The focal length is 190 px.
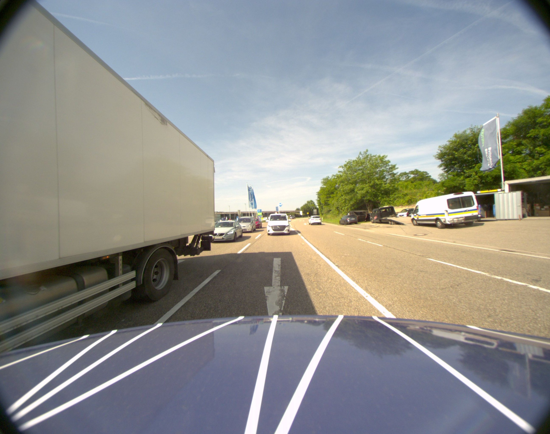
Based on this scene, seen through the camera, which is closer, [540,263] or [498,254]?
[540,263]

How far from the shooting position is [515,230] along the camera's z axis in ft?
37.0

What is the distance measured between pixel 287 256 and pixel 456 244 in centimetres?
925

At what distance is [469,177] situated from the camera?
901 inches

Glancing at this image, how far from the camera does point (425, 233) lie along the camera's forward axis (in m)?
14.3

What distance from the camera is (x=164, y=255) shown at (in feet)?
12.9

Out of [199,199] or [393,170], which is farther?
[393,170]

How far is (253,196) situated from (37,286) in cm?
4977

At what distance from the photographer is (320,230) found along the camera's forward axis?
21.5 meters

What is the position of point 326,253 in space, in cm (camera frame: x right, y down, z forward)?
(222, 154, 859)

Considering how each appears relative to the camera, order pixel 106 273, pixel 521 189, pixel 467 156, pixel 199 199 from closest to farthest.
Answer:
pixel 106 273 → pixel 199 199 → pixel 521 189 → pixel 467 156

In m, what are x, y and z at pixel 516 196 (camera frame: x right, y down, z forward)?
(16.59, -1.53, 13.33)

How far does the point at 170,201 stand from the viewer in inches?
159

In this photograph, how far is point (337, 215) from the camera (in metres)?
44.4

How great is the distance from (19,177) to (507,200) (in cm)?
2224

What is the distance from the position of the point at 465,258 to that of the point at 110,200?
1062 centimetres

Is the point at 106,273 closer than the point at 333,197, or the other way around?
the point at 106,273

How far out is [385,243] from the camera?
11426mm

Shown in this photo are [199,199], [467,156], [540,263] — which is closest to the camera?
[199,199]

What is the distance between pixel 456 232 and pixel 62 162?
729 inches

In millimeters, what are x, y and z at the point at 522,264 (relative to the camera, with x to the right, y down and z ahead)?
(7960, 1481, 6247)

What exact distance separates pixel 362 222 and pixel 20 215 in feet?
109

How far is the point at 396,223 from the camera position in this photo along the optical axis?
22.0 meters
